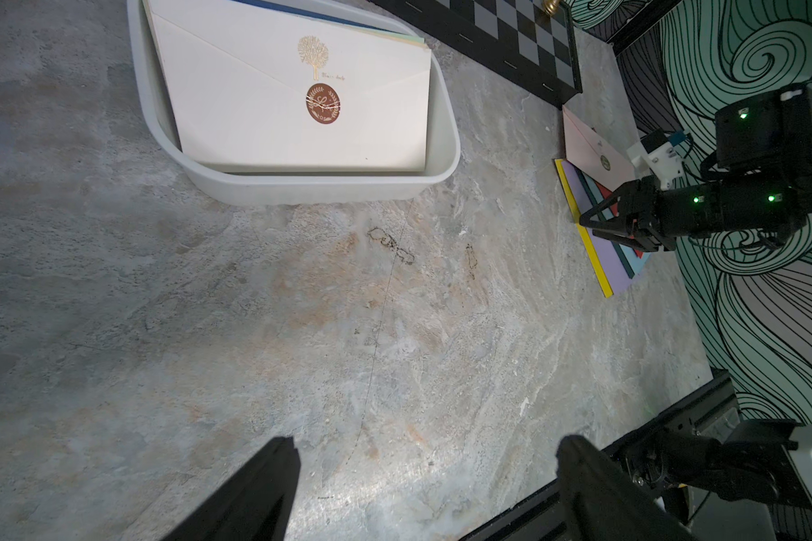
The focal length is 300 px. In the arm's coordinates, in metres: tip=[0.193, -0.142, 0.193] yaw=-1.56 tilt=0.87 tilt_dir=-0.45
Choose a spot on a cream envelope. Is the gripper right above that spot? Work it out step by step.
Cream envelope: at (293, 93)
Where the gripper would land: (322, 399)
Offset right in the image ~ -0.054 m
Offset up in the image ~ 0.229 m
Image right, in the arm's axes = (cos(yaw), sin(yaw)) = (cos(-1.56), sin(-1.56)) = (0.011, -1.000)
Image up, in the arm's axes = (-sin(yaw), cos(yaw)) = (1.000, 0.011)
Move = offset right * image right + offset up * image up = -0.054 * (0.011, -1.000) + 0.229 * (1.000, 0.011) = (0.228, 0.057) m
Target = tip + move = (0.193, -0.142) + (0.228, 0.057) = (0.421, -0.085) m
Distance to move = sqrt(0.228**2 + 0.057**2) = 0.235 m
Lined up (within 0.02 m)? 0.235 >= 0.02, so no
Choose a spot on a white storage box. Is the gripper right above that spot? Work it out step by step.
White storage box: at (287, 188)
Where the gripper would land: (322, 399)
Offset right in the image ~ -0.048 m
Offset up in the image ~ 0.152 m
Image right, in the arm's axes = (cos(yaw), sin(yaw)) = (cos(-1.56), sin(-1.56)) = (0.011, -1.000)
Image up, in the arm's axes = (-sin(yaw), cos(yaw)) = (1.000, 0.011)
Move = offset right * image right + offset up * image up = -0.048 * (0.011, -1.000) + 0.152 * (1.000, 0.011) = (0.151, 0.050) m
Target = tip + move = (0.193, -0.142) + (0.151, 0.050) = (0.344, -0.092) m
Distance to move = sqrt(0.151**2 + 0.050**2) = 0.159 m
Lined up (within 0.02 m)? 0.159 >= 0.02, so no
